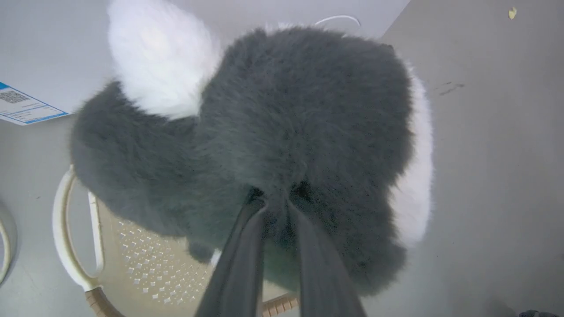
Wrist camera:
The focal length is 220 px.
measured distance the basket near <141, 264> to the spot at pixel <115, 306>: 5.9 centimeters
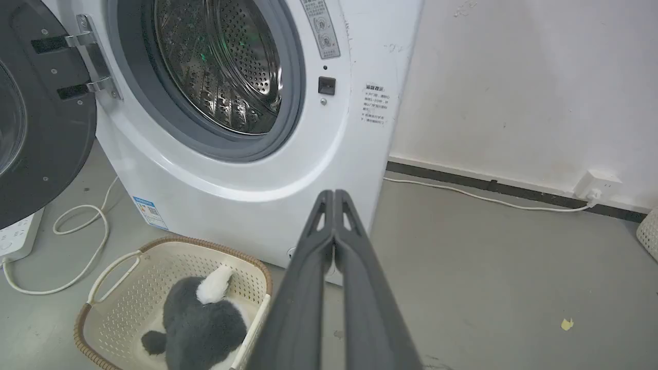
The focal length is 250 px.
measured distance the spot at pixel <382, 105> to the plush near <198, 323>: 46.3 centimeters
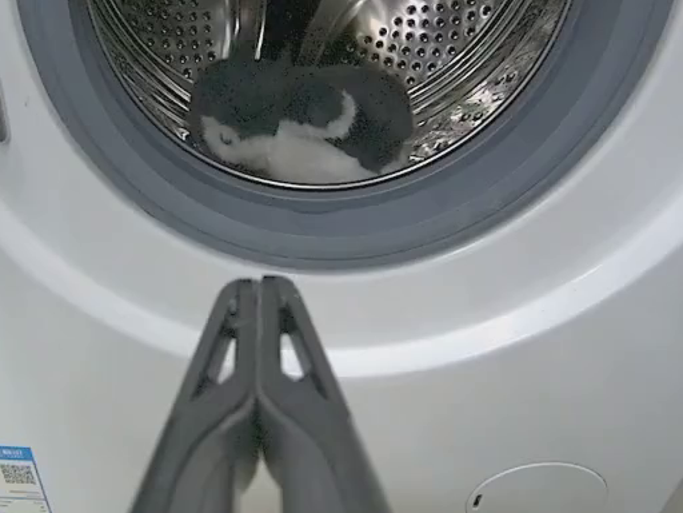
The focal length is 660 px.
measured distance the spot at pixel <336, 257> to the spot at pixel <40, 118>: 20.4 centimeters
